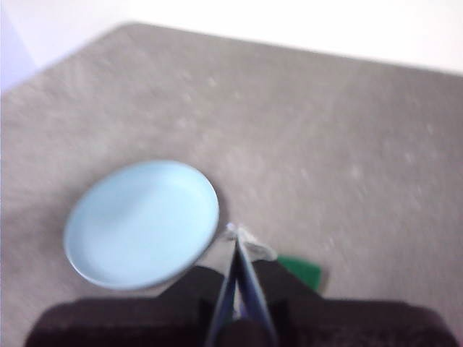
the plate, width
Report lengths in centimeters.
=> Approximately 20.0 cm
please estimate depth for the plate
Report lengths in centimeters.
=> Approximately 45.7 cm
